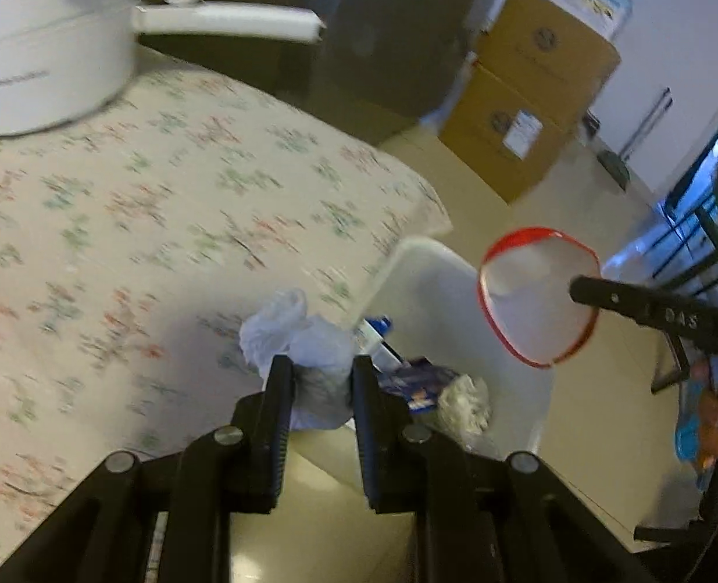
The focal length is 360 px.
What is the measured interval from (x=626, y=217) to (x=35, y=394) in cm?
222.8

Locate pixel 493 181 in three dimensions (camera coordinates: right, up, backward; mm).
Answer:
(421, 334, -1015)

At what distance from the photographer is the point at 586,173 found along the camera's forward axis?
5.178 feet

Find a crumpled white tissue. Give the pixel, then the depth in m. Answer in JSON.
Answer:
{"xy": [299, 339], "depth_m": 0.120}

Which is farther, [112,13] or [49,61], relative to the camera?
[112,13]

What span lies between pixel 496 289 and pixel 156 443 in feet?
0.856

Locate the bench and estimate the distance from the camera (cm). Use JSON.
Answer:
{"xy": [104, 261], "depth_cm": 19.3}

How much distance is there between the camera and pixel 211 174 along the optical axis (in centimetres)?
26.4

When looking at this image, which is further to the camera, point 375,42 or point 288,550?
point 375,42

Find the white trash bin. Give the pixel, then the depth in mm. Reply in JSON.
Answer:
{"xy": [429, 272], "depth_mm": 401}

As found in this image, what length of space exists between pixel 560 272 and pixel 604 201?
1.732m

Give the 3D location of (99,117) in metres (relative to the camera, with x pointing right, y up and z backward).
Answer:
(-0.261, 0.178, -0.261)

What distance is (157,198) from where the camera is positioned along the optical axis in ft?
0.768

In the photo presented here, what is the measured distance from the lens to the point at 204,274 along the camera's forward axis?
21.5 centimetres

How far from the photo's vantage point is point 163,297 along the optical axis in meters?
0.197

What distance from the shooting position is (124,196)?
224 millimetres

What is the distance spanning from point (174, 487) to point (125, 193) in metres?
0.251

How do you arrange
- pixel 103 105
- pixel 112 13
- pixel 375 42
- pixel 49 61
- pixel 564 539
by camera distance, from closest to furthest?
pixel 564 539 < pixel 49 61 < pixel 112 13 < pixel 103 105 < pixel 375 42

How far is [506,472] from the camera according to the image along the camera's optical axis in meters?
0.068

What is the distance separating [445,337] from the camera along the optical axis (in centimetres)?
46.0
